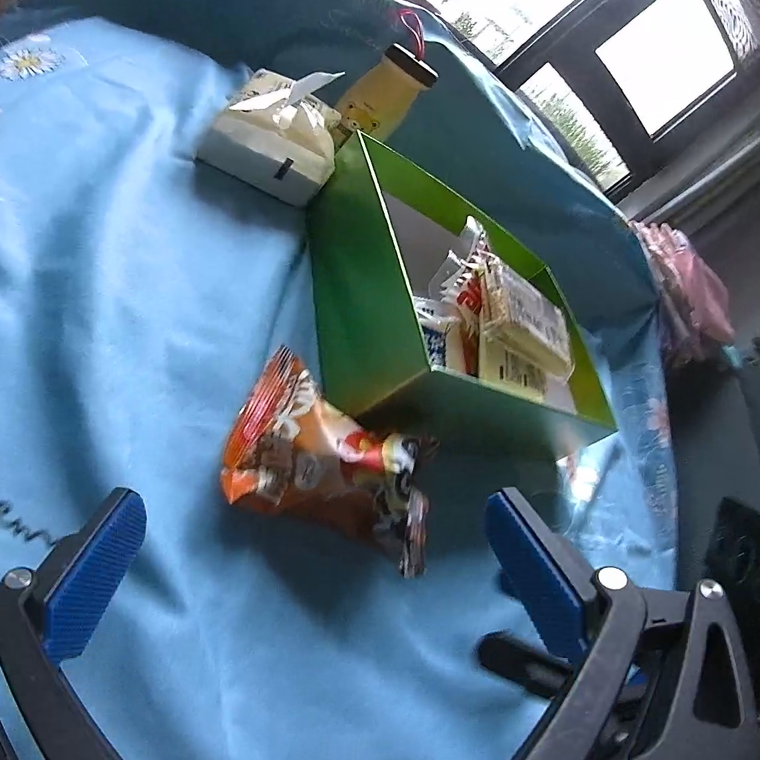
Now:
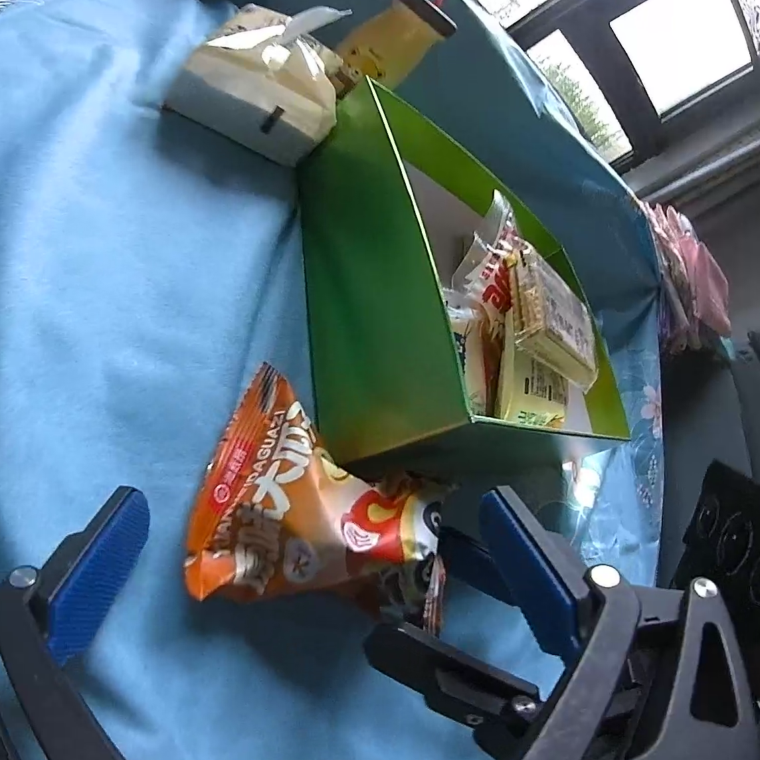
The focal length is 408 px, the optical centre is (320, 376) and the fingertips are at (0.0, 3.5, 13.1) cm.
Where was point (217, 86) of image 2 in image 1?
[239, 142]
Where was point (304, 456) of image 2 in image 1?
[310, 400]
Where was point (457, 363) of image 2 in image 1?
[422, 338]
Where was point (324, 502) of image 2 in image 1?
[325, 427]
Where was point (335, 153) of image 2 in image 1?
[335, 193]
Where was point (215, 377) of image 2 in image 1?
[246, 354]
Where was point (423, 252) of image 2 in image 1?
[396, 260]
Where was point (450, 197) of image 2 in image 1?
[429, 222]
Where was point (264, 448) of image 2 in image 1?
[281, 401]
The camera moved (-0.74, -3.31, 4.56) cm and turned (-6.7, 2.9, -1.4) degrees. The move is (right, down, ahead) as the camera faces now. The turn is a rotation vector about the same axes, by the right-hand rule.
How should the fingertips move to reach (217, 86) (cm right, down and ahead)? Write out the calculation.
In image 1: (239, 142)
Lens distortion: too large to triangulate
Depth: about 16.9 cm
Right of the camera: about -5.4 cm
Down from the camera: about -15.2 cm
From the fingertips = (right, down, depth) - fingertips = (-5.4, -15.2, 16.9) - (0.0, 3.5, 13.1) = (-5.4, -18.7, 3.8) cm
Between the fingers? no
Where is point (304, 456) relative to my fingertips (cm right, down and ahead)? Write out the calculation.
In image 1: (310, 400)
Lens distortion: small
Corrected for the turn = (310, 400) rotated by (6.7, -2.9, 1.4) degrees = (289, 352)
Parallax in y = 352 - 456 = -104 px
Pixels from centre = 352 - 376 = -24 px
Depth = (focal length * move down - pixels from centre * move ahead) / parallax = (408 * (-3.31) - (-24) * 4.56) / (-104) = (-1350.48 - (-109.44)) / (-104) = -1241.04 / (-104) = 11.9 cm
Right of the camera = (x - centre x) * depth / focal length = (304 - 320) * 11.9 / 408 = -0.5 cm
Down from the camera = (y - centre y) * depth / focal length = (456 - 376) * 11.9 / 408 = 2.3 cm
From the fingertips = (right, down, depth) - fingertips = (-0.5, 2.3, 11.9) - (0.0, 3.5, 13.1) = (-0.5, -1.2, -1.2) cm
Between the fingers? maybe
